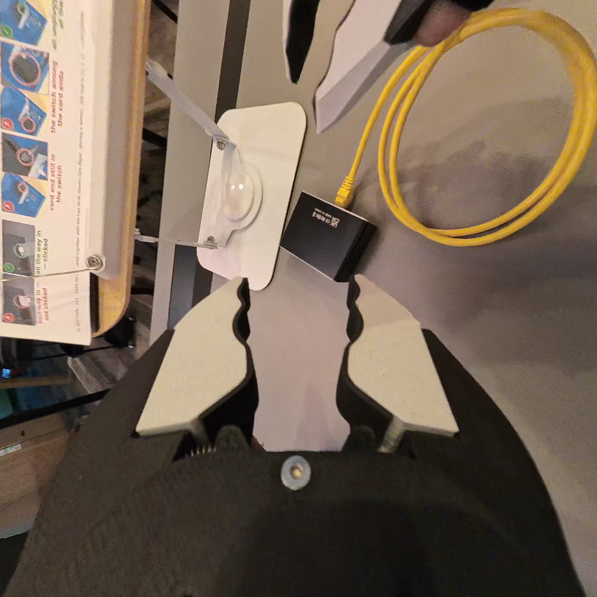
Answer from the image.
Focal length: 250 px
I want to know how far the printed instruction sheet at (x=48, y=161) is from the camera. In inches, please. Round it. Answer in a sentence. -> Measured from the camera, the printed instruction sheet at (x=48, y=161) is 7 inches away.
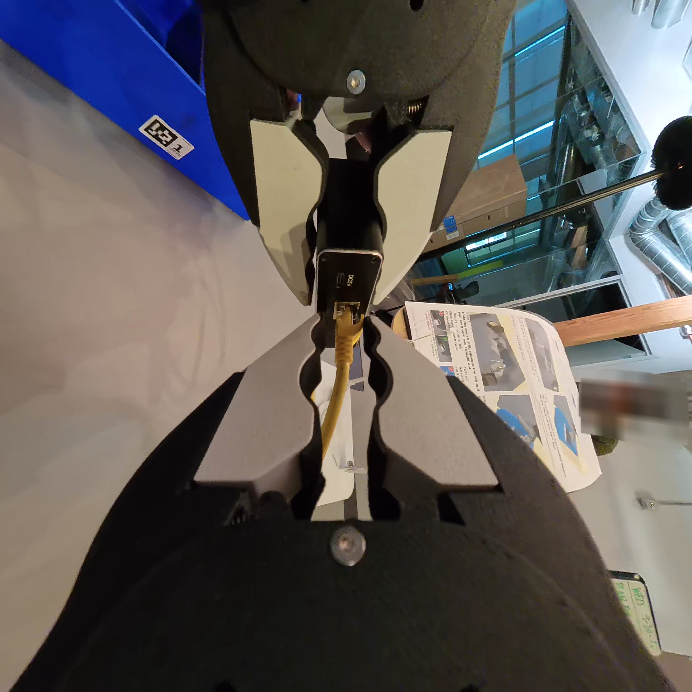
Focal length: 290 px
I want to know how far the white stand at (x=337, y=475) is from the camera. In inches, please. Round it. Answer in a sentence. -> Measured from the camera, the white stand at (x=337, y=475) is 19 inches away.
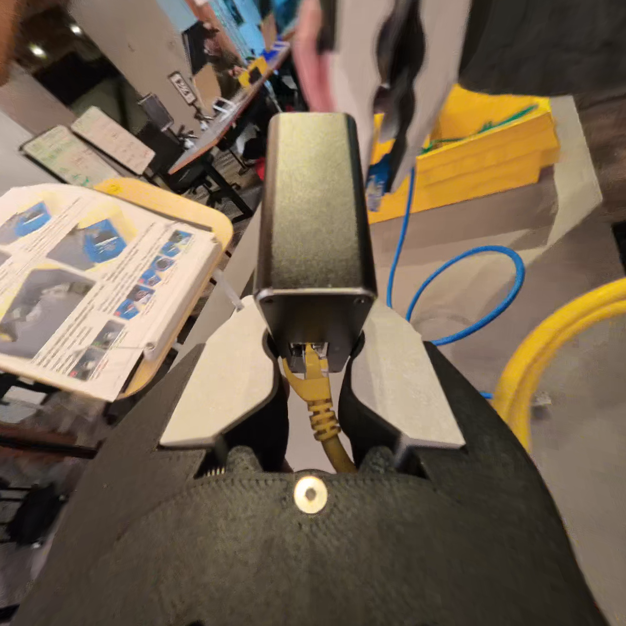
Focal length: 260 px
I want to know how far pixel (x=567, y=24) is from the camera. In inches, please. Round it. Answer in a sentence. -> Measured from the camera, pixel (x=567, y=24) is 8 inches away.
